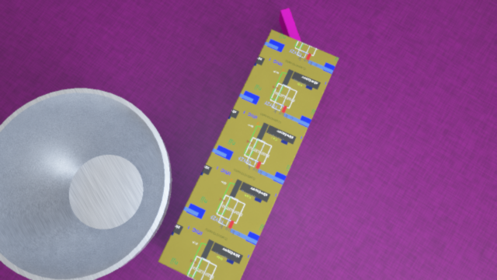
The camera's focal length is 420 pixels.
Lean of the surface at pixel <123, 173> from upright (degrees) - 90 degrees
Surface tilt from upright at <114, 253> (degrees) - 28 degrees
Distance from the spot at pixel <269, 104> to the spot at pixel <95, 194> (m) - 0.216m
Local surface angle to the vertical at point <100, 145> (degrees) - 42 degrees
